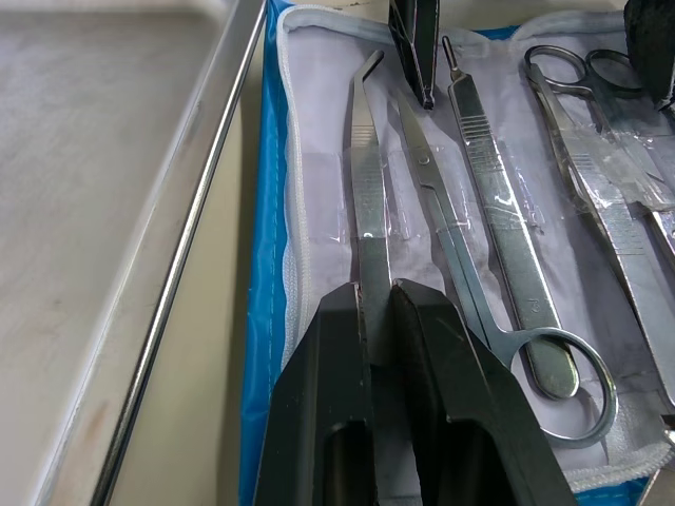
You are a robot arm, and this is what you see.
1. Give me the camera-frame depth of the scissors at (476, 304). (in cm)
approximately 9.9 cm
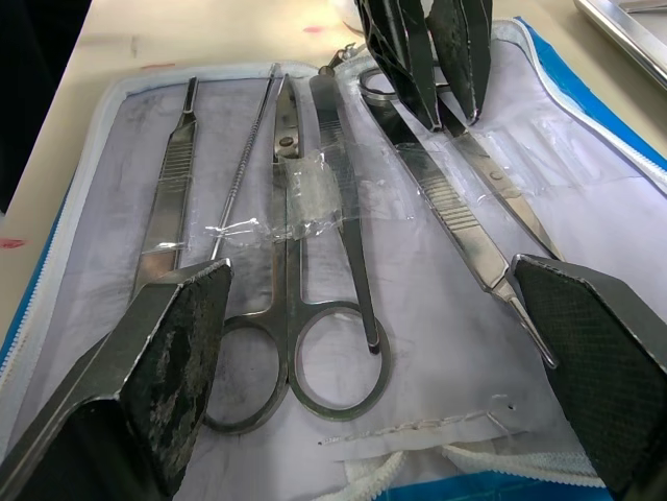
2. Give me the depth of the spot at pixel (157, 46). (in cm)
approximately 17.8 cm
